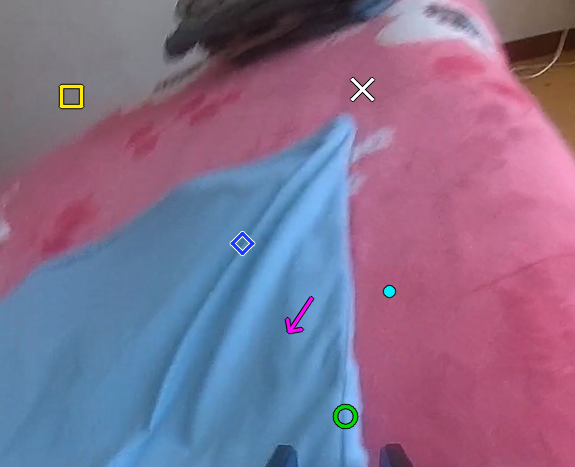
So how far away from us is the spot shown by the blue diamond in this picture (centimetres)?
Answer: roughly 32.4 cm
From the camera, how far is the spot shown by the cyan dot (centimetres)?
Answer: roughly 24.0 cm
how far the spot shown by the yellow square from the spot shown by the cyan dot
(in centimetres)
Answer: roughly 180.3 cm
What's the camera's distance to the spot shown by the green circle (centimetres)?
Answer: roughly 19.2 cm
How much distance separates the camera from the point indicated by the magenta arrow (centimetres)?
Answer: roughly 25.1 cm
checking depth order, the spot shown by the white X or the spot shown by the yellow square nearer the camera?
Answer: the spot shown by the white X
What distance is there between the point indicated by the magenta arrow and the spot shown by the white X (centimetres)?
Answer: roughly 26.3 cm
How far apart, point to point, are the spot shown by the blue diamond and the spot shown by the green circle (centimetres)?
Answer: roughly 15.6 cm
